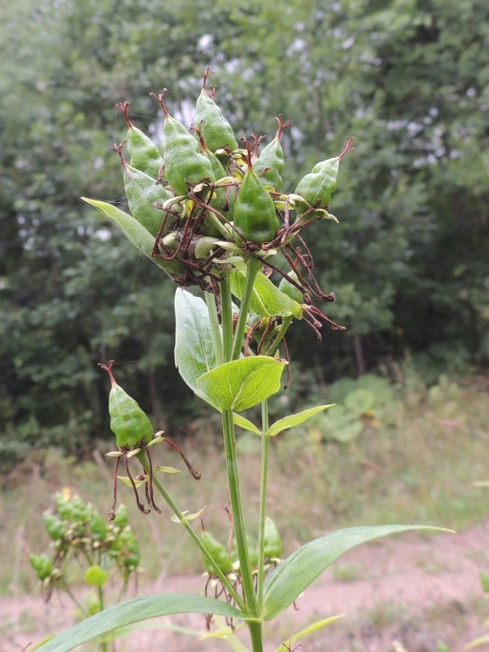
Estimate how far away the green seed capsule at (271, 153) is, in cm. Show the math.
Endpoints: (280, 114), (271, 187)
True span: about 2.1 cm
Span in the image = sqrt((280 - 271)^2 + (187 - 114)^2) = 74 px
Focal length: about 620 px
Distance from the camera = focal length * true span / span in the image = 620 * 2.1 / 74 = 17.6 cm
